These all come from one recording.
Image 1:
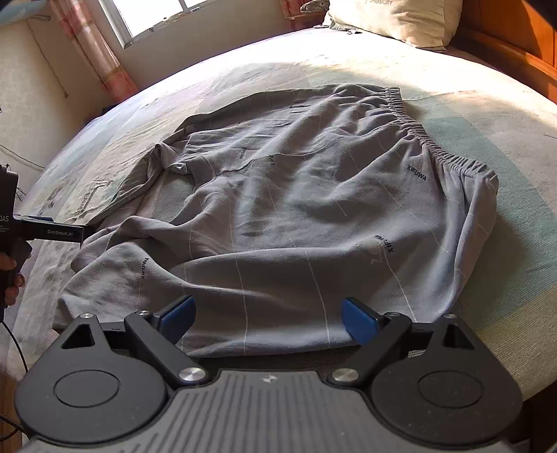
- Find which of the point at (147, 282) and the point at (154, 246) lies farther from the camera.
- The point at (154, 246).
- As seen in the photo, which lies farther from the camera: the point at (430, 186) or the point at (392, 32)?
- The point at (392, 32).
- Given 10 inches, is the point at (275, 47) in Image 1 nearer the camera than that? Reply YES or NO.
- NO.
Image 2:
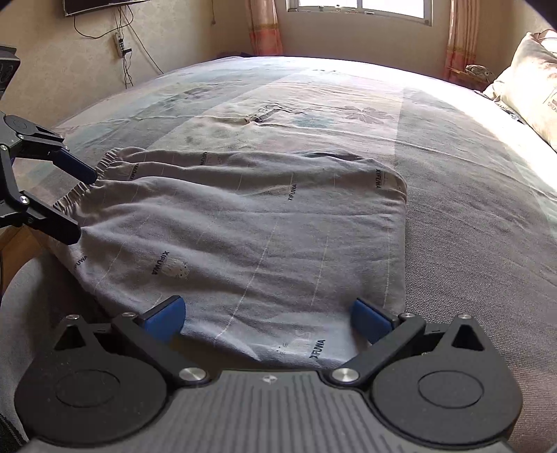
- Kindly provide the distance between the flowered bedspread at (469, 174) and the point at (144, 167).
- 15.5 inches.
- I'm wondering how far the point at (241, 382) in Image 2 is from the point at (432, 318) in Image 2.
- 5.3 inches.
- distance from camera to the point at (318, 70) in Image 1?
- 17.7 inches.
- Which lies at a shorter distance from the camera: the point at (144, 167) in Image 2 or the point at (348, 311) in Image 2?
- The point at (348, 311) in Image 2.
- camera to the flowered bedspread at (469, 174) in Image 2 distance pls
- 9.9 inches.
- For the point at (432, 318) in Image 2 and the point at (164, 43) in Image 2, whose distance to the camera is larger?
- The point at (164, 43) in Image 2.
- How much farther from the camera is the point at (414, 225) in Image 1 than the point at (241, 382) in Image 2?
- 4.6 inches.
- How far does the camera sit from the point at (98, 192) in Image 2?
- 8.7 inches.
